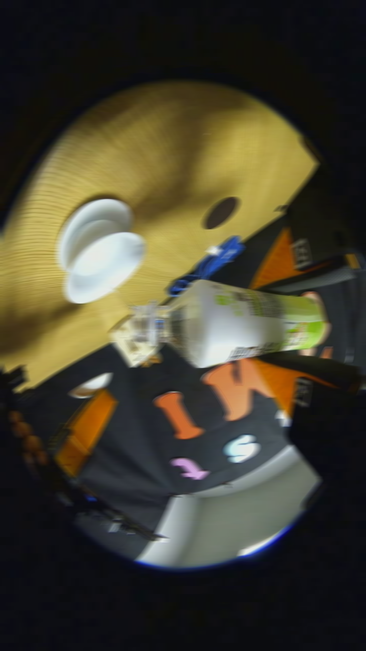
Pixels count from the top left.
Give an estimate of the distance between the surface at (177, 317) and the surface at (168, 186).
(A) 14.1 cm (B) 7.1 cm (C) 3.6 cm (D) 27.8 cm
A
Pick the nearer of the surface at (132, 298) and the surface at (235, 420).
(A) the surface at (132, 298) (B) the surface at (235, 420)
A
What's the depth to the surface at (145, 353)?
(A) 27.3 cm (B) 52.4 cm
B
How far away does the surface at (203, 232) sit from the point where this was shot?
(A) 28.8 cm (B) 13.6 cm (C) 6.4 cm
A
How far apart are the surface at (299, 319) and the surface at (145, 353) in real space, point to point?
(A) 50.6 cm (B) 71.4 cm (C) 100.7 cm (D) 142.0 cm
A
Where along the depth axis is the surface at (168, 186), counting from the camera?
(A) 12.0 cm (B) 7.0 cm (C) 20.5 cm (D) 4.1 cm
A
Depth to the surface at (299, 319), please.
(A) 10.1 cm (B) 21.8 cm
A
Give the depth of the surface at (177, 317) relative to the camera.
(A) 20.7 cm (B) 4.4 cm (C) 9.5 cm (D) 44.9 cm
C
